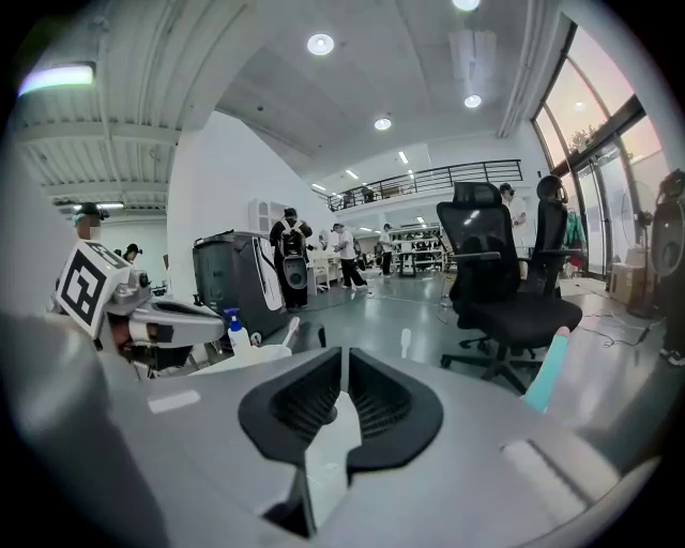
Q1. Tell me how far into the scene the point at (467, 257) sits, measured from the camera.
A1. About 49 centimeters.

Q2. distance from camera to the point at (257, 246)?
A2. About 143 centimeters.

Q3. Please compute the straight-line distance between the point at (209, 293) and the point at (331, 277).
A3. About 295 centimeters.

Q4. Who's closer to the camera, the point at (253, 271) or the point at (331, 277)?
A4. The point at (253, 271).

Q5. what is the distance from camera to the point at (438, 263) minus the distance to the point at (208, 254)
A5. About 398 centimeters.

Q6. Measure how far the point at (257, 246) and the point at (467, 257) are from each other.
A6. About 160 centimeters.

